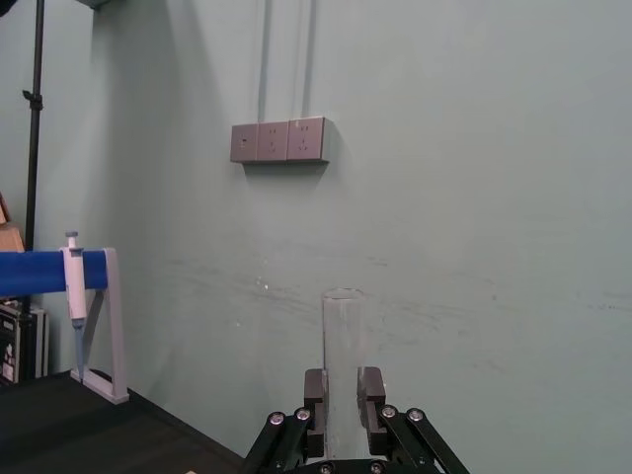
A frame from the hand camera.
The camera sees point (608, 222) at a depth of 56.4 centimetres.
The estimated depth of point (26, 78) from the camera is 173.0 centimetres.
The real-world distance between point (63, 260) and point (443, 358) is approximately 68.6 centimetres.
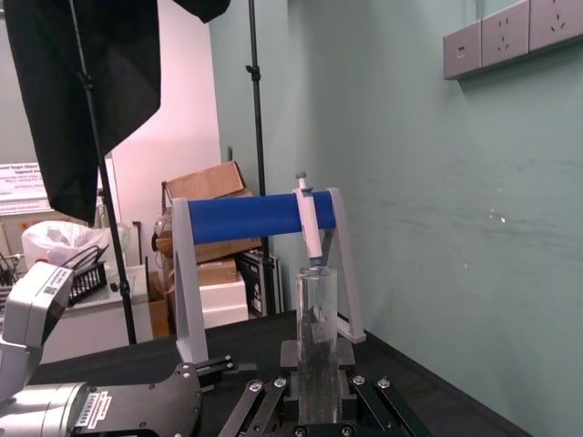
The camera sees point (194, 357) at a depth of 50.9 centimetres.
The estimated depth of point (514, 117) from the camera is 66.6 centimetres.
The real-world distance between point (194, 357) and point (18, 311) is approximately 32.3 centimetres.
